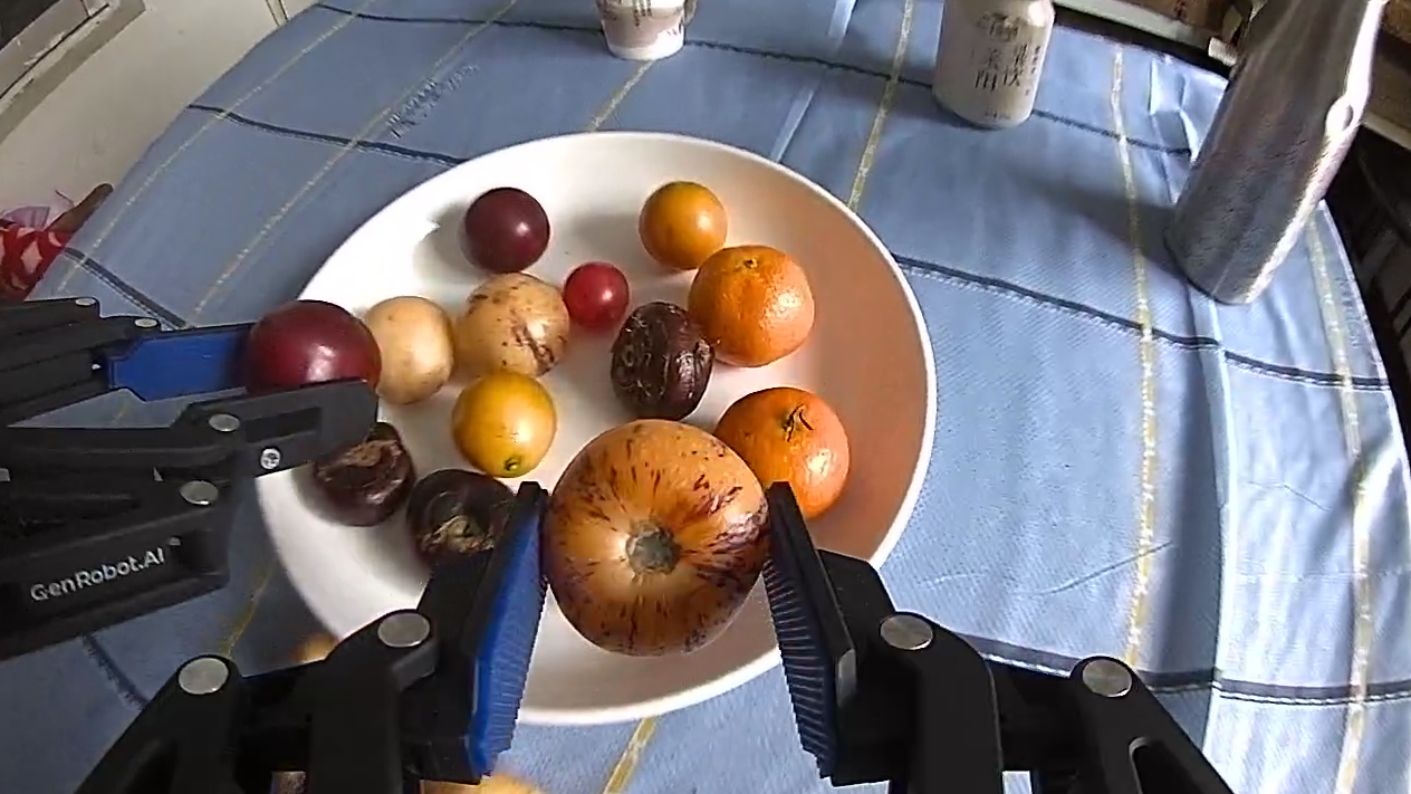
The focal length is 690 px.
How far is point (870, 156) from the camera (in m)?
0.352
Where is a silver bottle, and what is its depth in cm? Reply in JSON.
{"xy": [1227, 259], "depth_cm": 25.9}
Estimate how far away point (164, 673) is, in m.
0.202
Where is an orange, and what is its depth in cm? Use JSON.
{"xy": [787, 436], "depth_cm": 20.3}
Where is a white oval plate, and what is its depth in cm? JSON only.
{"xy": [867, 360], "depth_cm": 24.6}
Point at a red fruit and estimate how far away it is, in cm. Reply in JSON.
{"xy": [309, 340], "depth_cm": 15.9}
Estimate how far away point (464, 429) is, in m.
0.224
